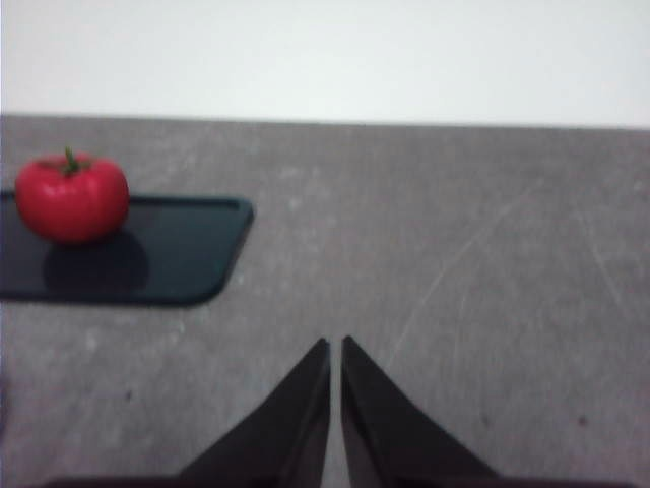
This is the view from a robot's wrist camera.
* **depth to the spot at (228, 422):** 0.242 metres
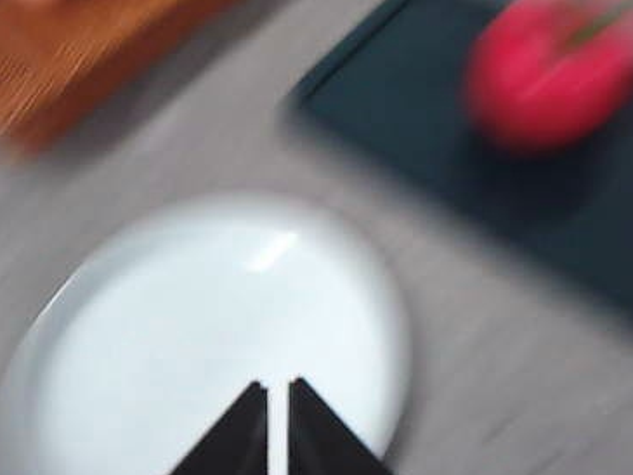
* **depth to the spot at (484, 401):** 0.369 metres
